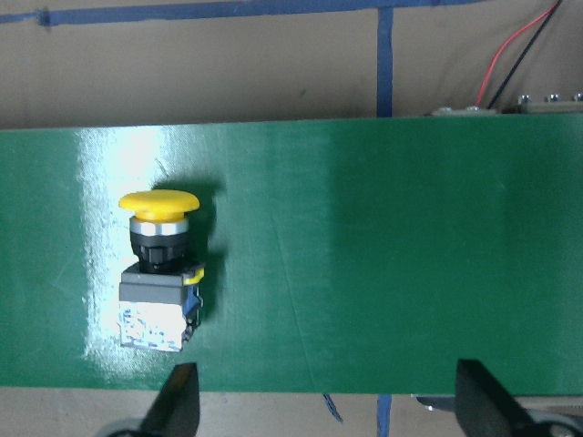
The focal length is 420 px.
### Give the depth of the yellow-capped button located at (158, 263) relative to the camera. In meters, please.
Approx. 0.214 m.

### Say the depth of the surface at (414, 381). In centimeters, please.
Approx. 23.5 cm.

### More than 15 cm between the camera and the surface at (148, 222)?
Yes.

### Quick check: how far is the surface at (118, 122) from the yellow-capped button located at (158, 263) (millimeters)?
Approx. 138 mm.

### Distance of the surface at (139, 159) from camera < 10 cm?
No.

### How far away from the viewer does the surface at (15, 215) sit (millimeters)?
Approx. 241 mm.

